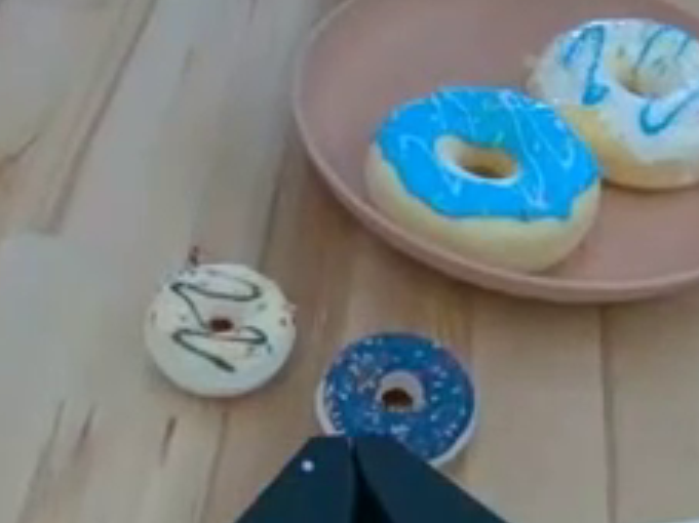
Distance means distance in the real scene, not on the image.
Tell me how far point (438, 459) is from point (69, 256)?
151mm

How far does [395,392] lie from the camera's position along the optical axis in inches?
12.20

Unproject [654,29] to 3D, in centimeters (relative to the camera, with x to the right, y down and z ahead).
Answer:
(12.0, -9.2, 41.2)

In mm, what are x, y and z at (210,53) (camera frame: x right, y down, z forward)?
(-62, -91, 441)

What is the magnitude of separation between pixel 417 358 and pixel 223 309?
0.211ft

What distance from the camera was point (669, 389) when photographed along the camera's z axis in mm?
336

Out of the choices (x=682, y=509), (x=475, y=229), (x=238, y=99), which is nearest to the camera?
(x=682, y=509)

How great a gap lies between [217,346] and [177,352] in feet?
0.042

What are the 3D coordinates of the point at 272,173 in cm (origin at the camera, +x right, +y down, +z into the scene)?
(-3.1, -3.4, 39.1)

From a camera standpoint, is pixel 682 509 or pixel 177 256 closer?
pixel 682 509

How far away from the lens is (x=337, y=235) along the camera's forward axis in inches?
14.63

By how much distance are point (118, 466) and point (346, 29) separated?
214 mm

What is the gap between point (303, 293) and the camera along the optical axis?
351 millimetres

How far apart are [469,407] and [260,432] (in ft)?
0.214

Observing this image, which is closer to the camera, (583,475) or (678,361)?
(583,475)

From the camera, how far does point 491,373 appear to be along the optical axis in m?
0.334

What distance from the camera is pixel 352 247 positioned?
368 mm

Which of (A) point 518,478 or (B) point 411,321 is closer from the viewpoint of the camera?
(A) point 518,478

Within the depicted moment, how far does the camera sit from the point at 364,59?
1.387 ft

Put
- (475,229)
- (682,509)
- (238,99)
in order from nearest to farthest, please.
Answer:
(682,509) < (475,229) < (238,99)

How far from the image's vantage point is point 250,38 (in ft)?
1.477

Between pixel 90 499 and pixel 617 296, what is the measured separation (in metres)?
0.183

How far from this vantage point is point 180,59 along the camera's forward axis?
1.431 feet
